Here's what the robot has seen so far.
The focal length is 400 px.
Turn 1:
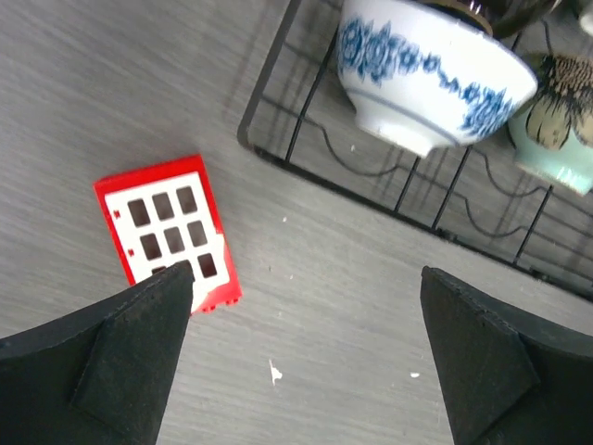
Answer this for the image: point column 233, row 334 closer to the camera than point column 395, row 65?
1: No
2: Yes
1

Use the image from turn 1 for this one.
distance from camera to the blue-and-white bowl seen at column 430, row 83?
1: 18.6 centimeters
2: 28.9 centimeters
1

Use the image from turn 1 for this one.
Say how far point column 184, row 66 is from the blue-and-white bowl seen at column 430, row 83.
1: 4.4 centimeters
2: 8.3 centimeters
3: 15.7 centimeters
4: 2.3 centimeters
3

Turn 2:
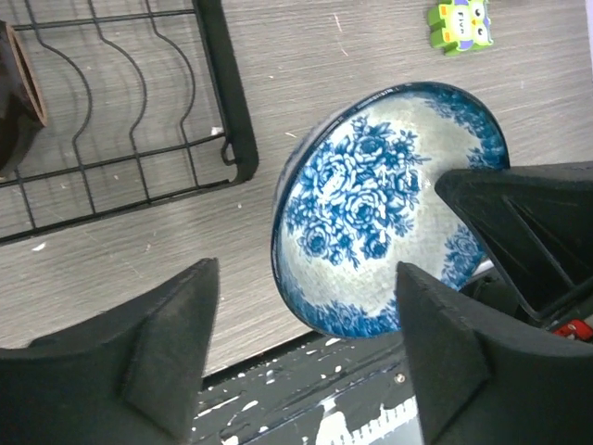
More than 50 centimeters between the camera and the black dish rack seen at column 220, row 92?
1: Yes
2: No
2

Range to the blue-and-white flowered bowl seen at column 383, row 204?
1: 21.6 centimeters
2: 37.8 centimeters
1

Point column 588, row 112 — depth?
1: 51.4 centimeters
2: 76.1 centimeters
1

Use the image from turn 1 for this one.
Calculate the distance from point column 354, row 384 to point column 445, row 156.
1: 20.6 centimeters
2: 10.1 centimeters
1

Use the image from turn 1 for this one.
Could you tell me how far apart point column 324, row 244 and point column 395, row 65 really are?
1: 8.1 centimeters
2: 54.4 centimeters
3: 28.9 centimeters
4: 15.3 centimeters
4

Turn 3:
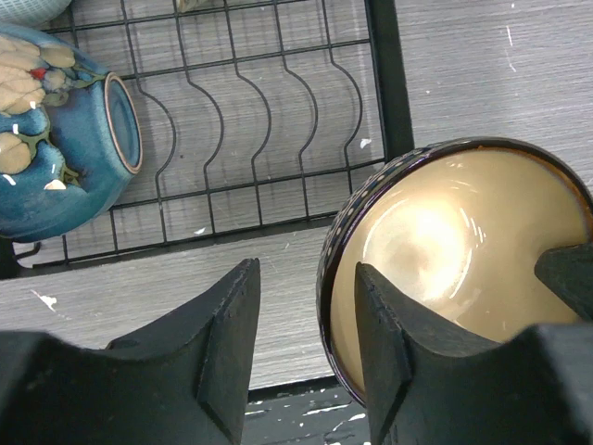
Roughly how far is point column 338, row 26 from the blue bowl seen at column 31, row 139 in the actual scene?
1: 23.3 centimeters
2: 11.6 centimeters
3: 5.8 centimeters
1

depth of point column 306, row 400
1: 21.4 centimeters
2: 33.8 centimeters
2

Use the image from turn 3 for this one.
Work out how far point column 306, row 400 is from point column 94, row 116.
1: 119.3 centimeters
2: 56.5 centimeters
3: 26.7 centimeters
3

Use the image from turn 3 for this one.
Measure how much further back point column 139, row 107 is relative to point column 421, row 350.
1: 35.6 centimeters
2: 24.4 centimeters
2

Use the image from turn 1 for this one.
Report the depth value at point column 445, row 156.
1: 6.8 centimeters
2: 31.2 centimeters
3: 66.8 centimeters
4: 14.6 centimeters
2

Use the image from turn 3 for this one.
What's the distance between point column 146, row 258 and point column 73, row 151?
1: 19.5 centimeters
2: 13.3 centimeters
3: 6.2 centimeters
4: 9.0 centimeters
2

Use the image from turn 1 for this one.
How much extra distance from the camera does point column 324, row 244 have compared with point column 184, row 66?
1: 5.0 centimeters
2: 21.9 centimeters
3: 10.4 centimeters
1

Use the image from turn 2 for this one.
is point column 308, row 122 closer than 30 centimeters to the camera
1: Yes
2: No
2

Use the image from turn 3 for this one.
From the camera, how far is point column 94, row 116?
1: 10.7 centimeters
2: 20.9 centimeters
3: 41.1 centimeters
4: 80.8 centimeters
2

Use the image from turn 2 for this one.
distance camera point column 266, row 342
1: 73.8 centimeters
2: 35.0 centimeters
2

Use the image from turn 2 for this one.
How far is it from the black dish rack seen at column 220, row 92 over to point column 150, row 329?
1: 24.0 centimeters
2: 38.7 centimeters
1

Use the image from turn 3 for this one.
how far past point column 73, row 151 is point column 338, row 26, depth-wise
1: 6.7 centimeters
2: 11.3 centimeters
2

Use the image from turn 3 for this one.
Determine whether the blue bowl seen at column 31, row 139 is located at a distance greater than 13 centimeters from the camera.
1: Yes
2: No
1

